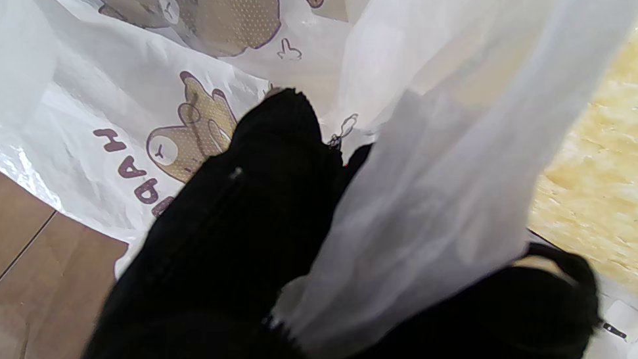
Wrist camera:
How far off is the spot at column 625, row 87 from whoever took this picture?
247 mm.
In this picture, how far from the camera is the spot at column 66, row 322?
429 mm.
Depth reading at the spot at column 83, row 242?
467 mm.
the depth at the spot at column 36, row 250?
458 mm.
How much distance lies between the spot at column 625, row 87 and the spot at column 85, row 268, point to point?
580 mm.
